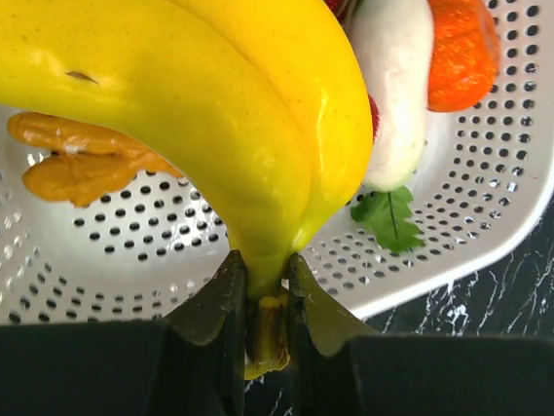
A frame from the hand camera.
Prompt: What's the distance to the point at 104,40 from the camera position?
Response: 0.087 metres

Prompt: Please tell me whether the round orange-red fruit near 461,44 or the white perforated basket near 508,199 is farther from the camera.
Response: the white perforated basket

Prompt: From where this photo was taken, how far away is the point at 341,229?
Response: 0.282 metres

